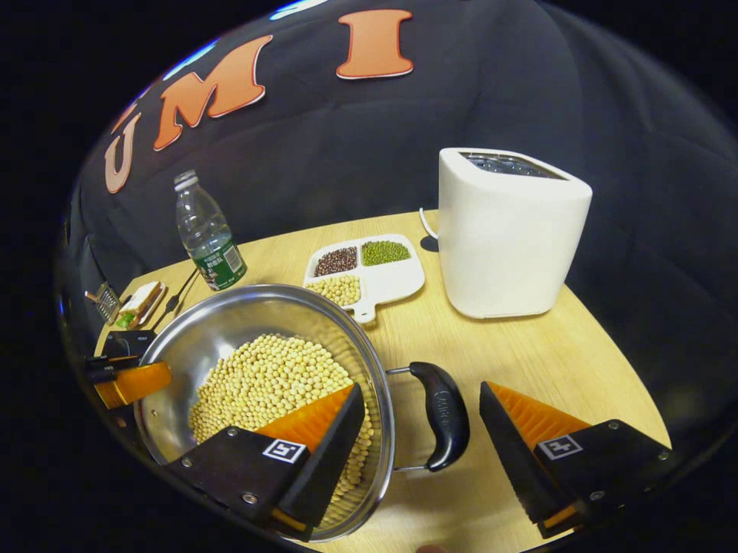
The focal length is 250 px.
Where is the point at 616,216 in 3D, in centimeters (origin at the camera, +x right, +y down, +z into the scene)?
(56.6, -17.4, 33.7)

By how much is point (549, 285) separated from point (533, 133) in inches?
20.54

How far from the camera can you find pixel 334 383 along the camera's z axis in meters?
0.193

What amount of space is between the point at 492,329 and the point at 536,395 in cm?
8.9

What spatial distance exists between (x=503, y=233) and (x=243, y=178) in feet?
1.820

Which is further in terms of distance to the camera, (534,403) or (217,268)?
(217,268)

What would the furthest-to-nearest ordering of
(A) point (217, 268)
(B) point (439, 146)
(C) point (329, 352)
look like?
(B) point (439, 146) → (A) point (217, 268) → (C) point (329, 352)

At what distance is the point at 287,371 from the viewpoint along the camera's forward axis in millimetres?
216

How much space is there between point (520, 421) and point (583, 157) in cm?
68.1

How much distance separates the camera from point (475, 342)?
0.210 m

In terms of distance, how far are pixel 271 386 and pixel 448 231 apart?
0.830 feet

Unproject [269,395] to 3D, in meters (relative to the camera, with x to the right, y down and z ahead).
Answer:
(-0.102, 0.126, 0.199)

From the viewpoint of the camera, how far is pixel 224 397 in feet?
0.654

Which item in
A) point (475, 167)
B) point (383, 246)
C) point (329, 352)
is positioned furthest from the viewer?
point (383, 246)

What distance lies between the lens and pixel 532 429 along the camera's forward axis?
0.068 metres

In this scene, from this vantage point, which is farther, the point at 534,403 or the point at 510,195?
the point at 510,195

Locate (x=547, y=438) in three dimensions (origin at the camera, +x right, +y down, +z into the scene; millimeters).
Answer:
(66, 75, 57)

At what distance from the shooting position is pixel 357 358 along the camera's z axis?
0.171 m

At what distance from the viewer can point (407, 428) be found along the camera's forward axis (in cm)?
15.5

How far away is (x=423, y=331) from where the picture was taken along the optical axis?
236 mm

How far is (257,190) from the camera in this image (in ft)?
1.654

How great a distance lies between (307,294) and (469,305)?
15.0 centimetres
